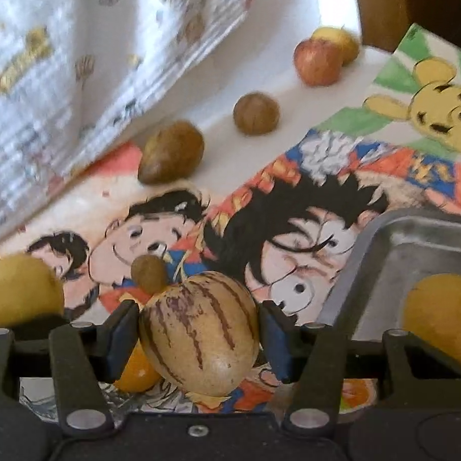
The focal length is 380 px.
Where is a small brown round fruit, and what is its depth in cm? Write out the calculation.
Location: (149, 271)
Edges: (133, 282), (166, 266)
Apparent size = sqrt((166 - 133)^2 + (282 - 266)^2) = 37 px
Actual size ≈ 2.6 cm
Distance from the camera = focal length * actual size / apparent size = 380 * 2.6 / 37 = 26.7 cm
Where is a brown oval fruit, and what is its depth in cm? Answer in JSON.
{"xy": [172, 158], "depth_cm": 34.3}
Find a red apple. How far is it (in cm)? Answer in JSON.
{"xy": [318, 61], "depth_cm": 41.5}
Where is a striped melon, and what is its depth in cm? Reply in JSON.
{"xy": [200, 332], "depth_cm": 12.3}
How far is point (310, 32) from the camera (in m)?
0.489
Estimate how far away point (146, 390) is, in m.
0.207
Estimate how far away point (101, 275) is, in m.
0.298
